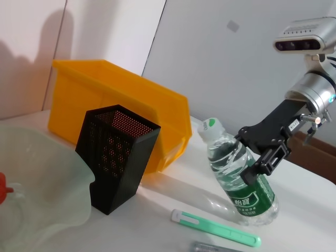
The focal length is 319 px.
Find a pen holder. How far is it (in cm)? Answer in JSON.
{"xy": [116, 153], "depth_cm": 36.3}
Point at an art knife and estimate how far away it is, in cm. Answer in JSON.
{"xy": [216, 229], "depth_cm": 42.5}
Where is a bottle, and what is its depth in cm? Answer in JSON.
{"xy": [236, 175], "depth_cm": 41.6}
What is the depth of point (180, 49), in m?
0.902
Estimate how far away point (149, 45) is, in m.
0.913
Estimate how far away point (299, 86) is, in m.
0.457
